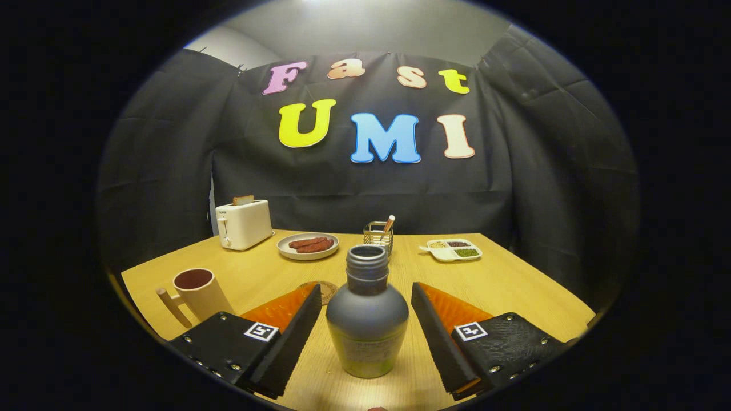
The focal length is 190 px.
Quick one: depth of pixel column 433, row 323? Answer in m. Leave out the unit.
0.088
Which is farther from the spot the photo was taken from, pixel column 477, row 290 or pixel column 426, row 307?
pixel column 477, row 290
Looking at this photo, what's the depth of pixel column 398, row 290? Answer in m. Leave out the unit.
0.338
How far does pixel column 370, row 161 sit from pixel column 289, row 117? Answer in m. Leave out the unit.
0.516
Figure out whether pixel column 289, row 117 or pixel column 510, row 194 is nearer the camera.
pixel column 510, row 194
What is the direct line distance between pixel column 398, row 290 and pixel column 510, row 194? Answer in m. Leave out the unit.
0.701
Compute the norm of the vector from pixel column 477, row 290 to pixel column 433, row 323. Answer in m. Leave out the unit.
0.287
